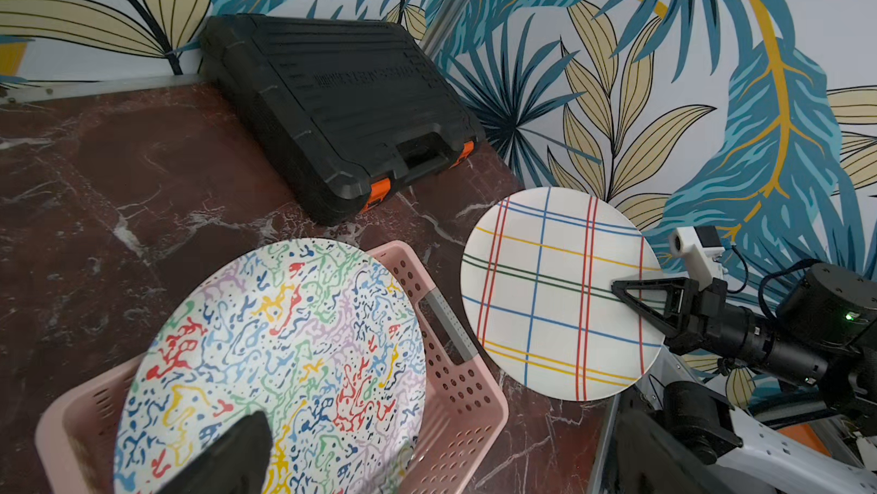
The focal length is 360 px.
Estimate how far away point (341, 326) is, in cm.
34.1
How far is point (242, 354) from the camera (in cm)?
27.7
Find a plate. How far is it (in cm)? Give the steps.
Position in the image: (292, 339)
Endpoints: (142, 361), (421, 420)
Apparent span = sqrt((421 - 142)^2 + (420 - 361)^2) = 285 px
True span ≈ 25.0 cm
Depth = focal length * true span / apparent span = 360 * 25.0 / 285 = 31.6 cm
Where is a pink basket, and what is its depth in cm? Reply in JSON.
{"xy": [466, 404], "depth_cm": 40.2}
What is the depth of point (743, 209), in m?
0.641
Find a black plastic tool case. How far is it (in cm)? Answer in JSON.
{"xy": [354, 113], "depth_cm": 48.6}
